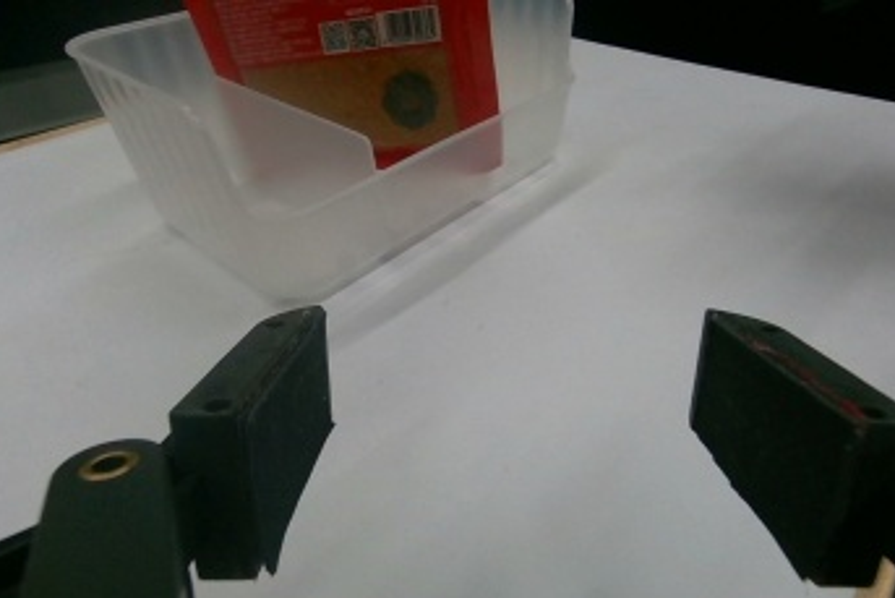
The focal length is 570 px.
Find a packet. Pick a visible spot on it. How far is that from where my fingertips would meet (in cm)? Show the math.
Where the fingertips would meet: at (505, 351), depth ≈ 11.4 cm
Packet: at (348, 66), depth ≈ 28.4 cm
Forward = object depth − fingertip depth = 28.4 − 11.4 = 17.0 cm
Right of the fingertips ≈ -6.4 cm
Down from the fingertips ≈ -13.2 cm
Distance = √(forward² + right² + down²) = √(17.0² + (-6.4)² + (-13.2)²) = 22.5 cm
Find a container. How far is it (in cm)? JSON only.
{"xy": [230, 197], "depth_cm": 21.2}
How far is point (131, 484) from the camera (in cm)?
6.2
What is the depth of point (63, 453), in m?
0.198
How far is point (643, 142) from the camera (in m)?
0.387
